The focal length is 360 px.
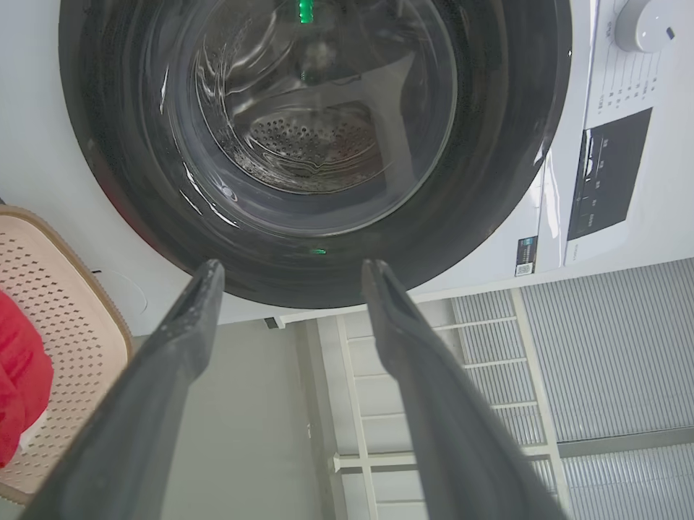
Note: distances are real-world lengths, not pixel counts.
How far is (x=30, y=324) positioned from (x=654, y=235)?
3.068 feet

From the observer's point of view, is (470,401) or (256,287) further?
(256,287)

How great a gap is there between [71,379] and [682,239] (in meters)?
0.965

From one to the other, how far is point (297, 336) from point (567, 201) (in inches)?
58.65

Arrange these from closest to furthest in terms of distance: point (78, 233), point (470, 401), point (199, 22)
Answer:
1. point (470, 401)
2. point (199, 22)
3. point (78, 233)

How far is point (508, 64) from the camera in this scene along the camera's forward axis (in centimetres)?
33.9

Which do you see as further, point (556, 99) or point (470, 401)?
point (556, 99)

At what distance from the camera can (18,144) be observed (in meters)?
0.393

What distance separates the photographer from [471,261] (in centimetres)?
53.7

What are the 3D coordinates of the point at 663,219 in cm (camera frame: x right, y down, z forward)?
(46.1, -5.9, 55.4)

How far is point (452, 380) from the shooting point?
0.232ft

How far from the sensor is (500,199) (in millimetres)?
412

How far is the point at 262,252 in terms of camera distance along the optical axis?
1.533 ft

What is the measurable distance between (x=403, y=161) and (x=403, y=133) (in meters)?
0.033

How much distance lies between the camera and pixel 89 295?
46.1cm

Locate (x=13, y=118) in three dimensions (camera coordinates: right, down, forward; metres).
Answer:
(-0.415, -0.178, 0.373)

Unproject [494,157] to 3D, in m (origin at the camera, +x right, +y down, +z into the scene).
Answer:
(0.156, -0.110, 0.392)

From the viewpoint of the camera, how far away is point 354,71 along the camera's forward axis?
1.327ft

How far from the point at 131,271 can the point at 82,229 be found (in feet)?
0.319

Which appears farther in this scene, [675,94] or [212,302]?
[675,94]

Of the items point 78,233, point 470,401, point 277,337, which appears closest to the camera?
point 470,401

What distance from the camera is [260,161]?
46.9 centimetres

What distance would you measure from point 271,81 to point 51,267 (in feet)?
1.257
